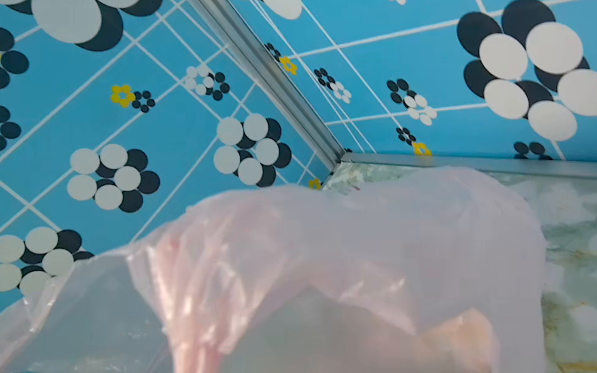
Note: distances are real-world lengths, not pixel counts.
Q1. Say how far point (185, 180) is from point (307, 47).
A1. About 29.2 cm

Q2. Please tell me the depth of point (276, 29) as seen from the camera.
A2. About 67.6 cm

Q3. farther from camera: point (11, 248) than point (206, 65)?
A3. No

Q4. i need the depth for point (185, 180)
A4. About 73.3 cm

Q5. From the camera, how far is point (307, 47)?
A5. About 65.5 cm

